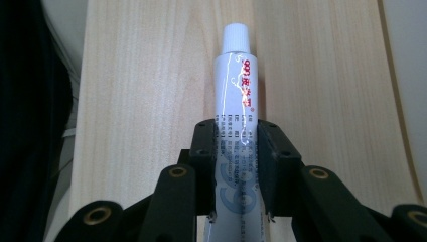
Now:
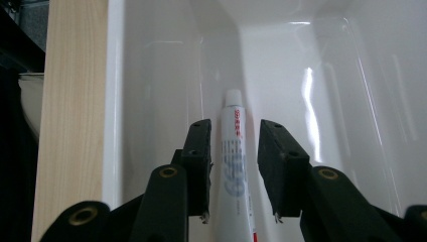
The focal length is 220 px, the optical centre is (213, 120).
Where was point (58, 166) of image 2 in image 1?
[120, 53]
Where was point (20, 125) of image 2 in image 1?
[40, 26]
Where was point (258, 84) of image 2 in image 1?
out of view
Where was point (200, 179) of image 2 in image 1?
on the gripper
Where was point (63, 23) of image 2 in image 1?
out of view
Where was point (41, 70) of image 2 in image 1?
out of view
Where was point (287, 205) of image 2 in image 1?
on the gripper
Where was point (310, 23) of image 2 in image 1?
out of view
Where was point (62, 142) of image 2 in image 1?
[127, 17]
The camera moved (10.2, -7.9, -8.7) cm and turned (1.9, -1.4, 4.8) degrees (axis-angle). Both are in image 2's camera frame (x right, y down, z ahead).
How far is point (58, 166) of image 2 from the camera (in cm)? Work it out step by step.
In image 1: (120, 53)
Lens distortion: small
With the camera's turn undone = (120, 53) rotated by (-1.9, 1.4, -4.8) degrees = (122, 69)
Disparity in y = 69 − 166 = -97 px
Pixels from centre = 69 − 120 = -51 px
Depth = (focal length × move down − pixels from centre × move ahead) ÷ disparity = (220 × (-7.9) − (-51) × (-8.7)) ÷ (-97) = (-1738 − 443.7) ÷ (-97) = -2181.7 ÷ (-97) = 22.5 cm
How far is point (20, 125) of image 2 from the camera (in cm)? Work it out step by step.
In image 1: (40, 26)
Lens distortion: small
With the camera's turn undone = (40, 26) rotated by (-1.9, 1.4, -4.8) degrees = (44, 50)
Disparity in y = 50 − 125 = -75 px
Pixels from centre = 50 − 120 = -70 px
Depth = (focal length × move down − pixels from centre × move ahead) ÷ disparity = (220 × (-7.9) − (-70) × (-8.7)) ÷ (-75) = (-1738 − 609) ÷ (-75) = -2347 ÷ (-75) = 31.3 cm
